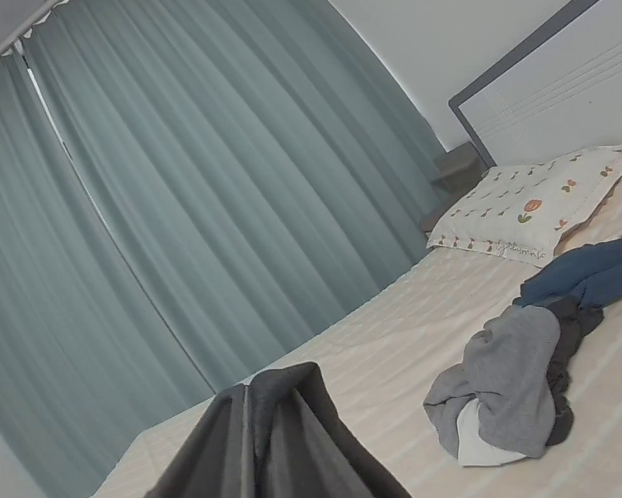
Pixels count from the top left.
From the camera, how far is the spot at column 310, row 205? ~160 cm
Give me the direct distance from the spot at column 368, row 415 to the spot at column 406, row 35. ~144 cm
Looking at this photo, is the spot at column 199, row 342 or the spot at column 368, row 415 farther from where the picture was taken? The spot at column 199, row 342
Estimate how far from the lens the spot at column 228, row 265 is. ~158 cm
